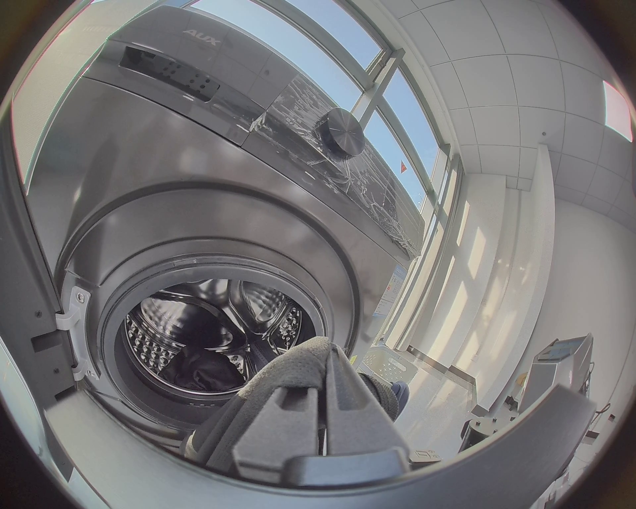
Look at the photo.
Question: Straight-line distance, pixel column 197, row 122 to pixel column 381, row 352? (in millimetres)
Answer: 1124 millimetres

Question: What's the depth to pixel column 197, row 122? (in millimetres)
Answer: 101 millimetres

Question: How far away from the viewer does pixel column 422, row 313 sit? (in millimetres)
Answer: 1978 millimetres

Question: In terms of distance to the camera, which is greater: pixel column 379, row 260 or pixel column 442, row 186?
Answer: pixel column 442, row 186

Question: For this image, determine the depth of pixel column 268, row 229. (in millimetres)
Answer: 174 millimetres

